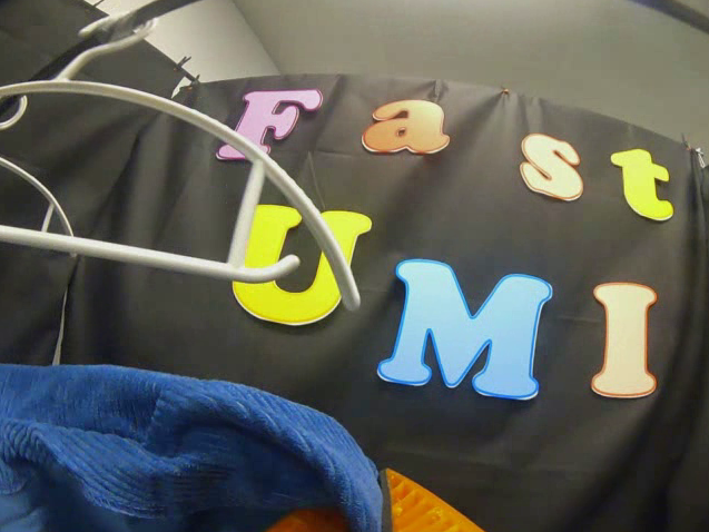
Give the depth of pixel (x=110, y=222) relative to the camera. I need it in mm. No need to be exact. Leave out the unit.
874

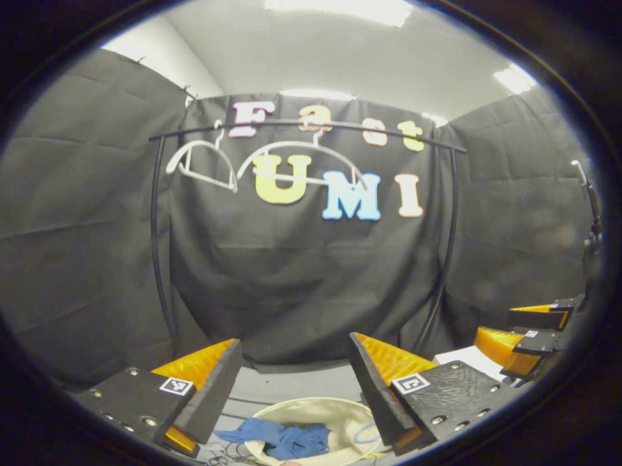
Give the depth of pixel (x=281, y=228) relative to the camera. I need it in mm. No need to be exact. Leave out the unit.
1108

